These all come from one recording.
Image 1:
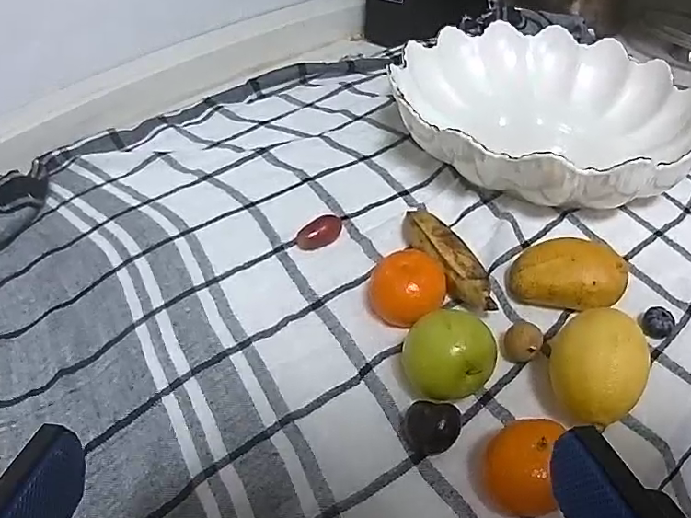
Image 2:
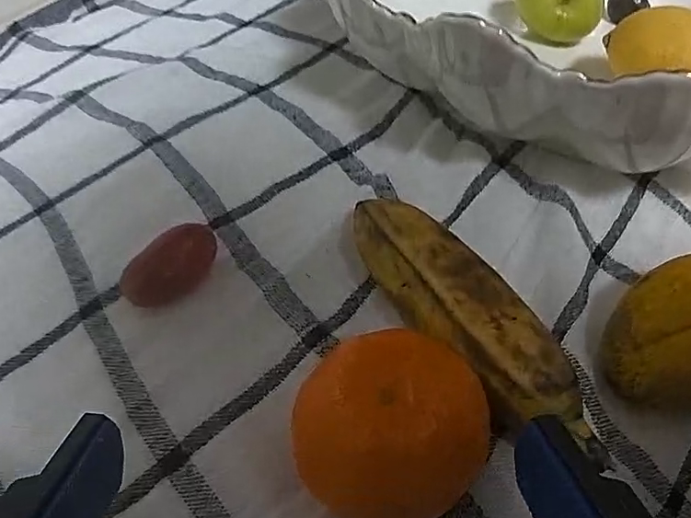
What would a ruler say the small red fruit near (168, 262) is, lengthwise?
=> Estimated 0.03m.
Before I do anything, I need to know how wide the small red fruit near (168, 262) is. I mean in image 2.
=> Maybe 0.02m.
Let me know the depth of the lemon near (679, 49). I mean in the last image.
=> Roughly 0.18m.
